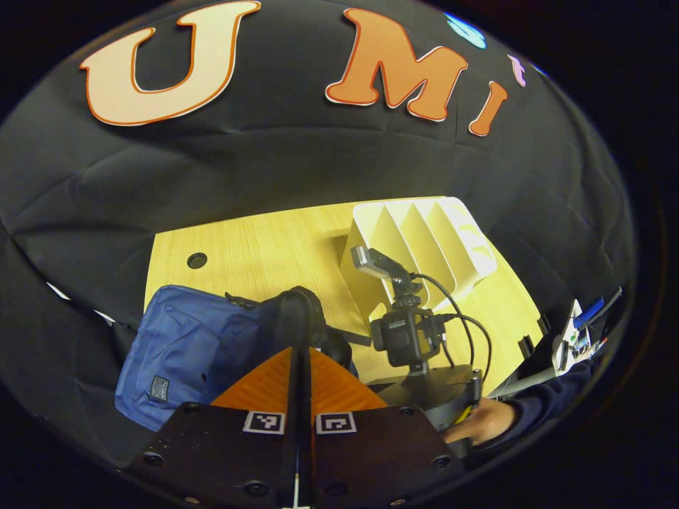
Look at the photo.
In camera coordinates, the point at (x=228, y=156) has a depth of 42 cm.
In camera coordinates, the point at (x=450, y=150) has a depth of 65 cm.
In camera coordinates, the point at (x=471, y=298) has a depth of 60 cm.
